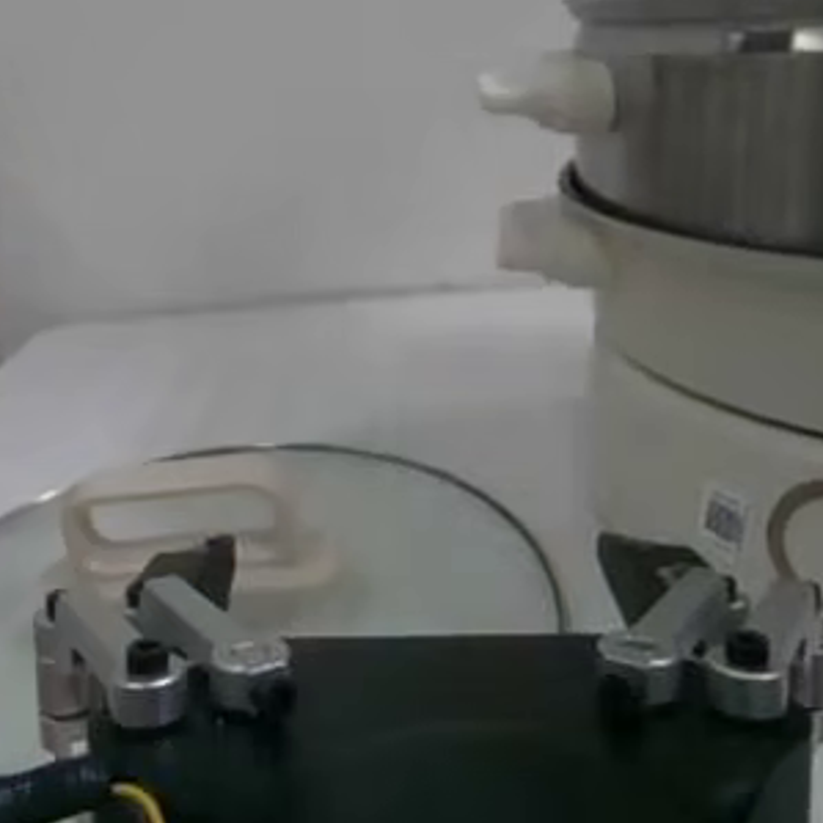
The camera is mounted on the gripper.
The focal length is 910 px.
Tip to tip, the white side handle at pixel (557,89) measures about 4.7 centimeters.
